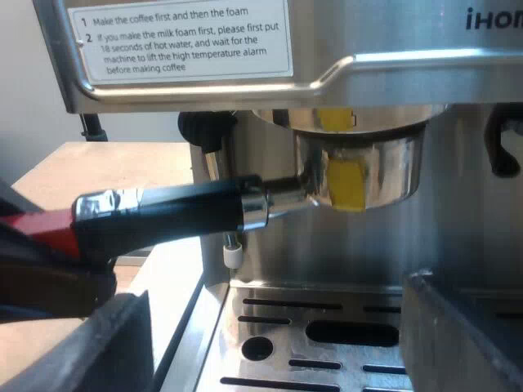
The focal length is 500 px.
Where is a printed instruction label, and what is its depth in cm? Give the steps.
Pixel: (184, 37)
Endpoints: (77, 45), (290, 36)
Apparent size = sqrt((290 - 77)^2 + (45 - 36)^2) = 213 px
Real size ≈ 6.9 cm
Distance = focal length * real size / apparent size = 500 * 6.9 / 213 = 16.2 cm
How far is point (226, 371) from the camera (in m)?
0.29
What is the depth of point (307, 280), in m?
0.34
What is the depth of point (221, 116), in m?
0.28
